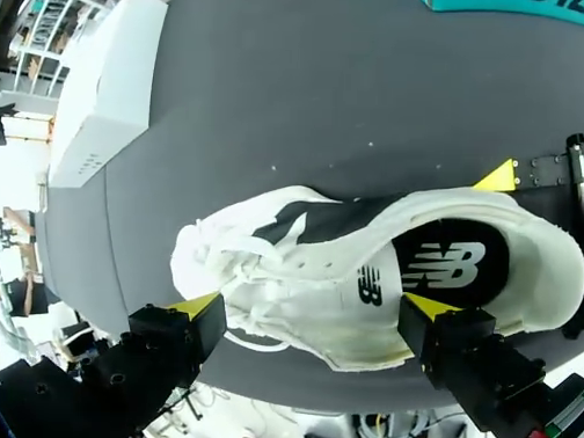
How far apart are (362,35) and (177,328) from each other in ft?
0.82

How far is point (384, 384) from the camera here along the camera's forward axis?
187 mm

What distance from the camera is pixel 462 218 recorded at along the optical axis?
0.13 metres

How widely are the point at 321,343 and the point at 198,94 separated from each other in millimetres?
283

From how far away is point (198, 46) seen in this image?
0.25 meters

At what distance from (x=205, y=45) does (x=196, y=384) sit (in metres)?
2.05

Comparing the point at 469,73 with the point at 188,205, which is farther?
the point at 188,205

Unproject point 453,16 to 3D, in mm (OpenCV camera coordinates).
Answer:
(148, -192, 132)

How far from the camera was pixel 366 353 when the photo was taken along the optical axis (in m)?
0.11

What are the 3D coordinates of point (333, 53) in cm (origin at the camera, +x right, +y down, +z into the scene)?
(3.5, -15.1, 18.5)

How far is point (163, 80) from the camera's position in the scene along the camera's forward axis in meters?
0.28

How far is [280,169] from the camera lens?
21.3cm

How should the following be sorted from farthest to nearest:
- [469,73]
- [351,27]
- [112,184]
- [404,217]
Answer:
[112,184] → [351,27] → [469,73] → [404,217]

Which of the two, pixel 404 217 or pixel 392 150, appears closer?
pixel 404 217

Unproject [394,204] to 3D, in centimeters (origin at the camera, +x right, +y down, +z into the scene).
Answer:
(5.0, -0.7, 11.2)

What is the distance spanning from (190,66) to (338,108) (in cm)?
21.9

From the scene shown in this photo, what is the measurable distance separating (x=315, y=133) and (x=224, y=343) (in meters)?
0.26

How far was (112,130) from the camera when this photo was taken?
26.7 cm

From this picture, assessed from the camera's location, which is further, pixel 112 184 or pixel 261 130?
pixel 112 184

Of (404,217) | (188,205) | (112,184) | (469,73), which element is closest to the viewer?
(404,217)

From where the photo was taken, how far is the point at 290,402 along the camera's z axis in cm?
23.4

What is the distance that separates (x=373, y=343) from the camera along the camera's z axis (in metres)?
0.11

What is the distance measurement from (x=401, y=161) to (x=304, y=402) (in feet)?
0.90
